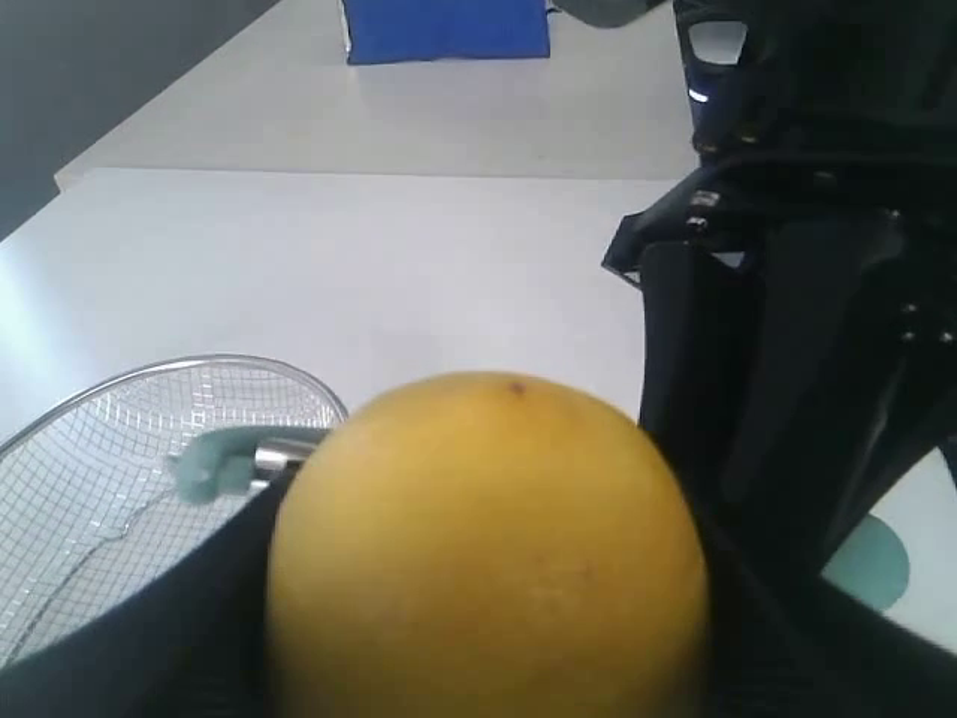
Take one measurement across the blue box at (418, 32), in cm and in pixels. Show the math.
Real span ≈ 28.7 cm
Endpoints: (347, 32), (548, 32)
Span in pixels = 548 - 347 = 201 px
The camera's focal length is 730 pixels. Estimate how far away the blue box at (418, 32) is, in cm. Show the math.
Depth = focal length * real span / span in pixels = 730 * 28.7 / 201 = 104.2 cm
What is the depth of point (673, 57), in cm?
98.4
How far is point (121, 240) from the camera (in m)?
0.712
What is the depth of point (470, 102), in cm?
93.3
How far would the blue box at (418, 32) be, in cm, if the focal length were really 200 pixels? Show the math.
Depth = focal length * real span / span in pixels = 200 * 28.7 / 201 = 28.6 cm
